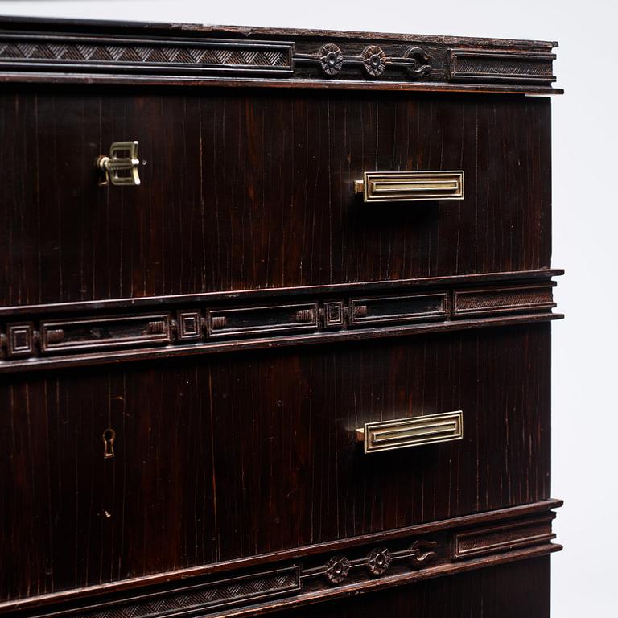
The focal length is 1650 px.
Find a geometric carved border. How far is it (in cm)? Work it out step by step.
Pixel: (500, 66)
Edges: (449, 63), (551, 67)
Size in the image = √((551 − 449)² + (67 − 63)²) = 102 px
Actual size ≈ 9.4 cm
Distance from the camera = focal length × actual size ÷ size in the image = 1650 × 9.4 ÷ 102 = 152.1 cm
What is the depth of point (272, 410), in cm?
143.5
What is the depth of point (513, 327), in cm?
154.5
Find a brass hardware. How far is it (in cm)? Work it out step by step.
Pixel: (410, 186)
Edges: (354, 187), (463, 185)
Size in the image = √((463 − 354)² + (187 − 185)²) = 109 px
Actual size ≈ 9.6 cm
Distance from the camera = focal length × actual size ÷ size in the image = 1650 × 9.6 ÷ 109 = 145.3 cm
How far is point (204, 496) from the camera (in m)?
1.414
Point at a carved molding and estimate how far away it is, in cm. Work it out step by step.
Pixel: (369, 62)
Edges: (294, 57), (430, 63)
Size in the image = √((430 − 294)² + (63 − 57)²) = 136 px
Actual size ≈ 12.1 cm
Distance from the camera = focal length × actual size ÷ size in the image = 1650 × 12.1 ÷ 136 = 146.8 cm
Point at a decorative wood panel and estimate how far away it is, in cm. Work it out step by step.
Pixel: (504, 299)
Edges: (454, 303), (552, 296)
Size in the image = √((552 − 454)² + (303 − 296)²) = 98 px
Actual size ≈ 9.2 cm
Distance from the camera = focal length × actual size ÷ size in the image = 1650 × 9.2 ÷ 98 = 154.9 cm
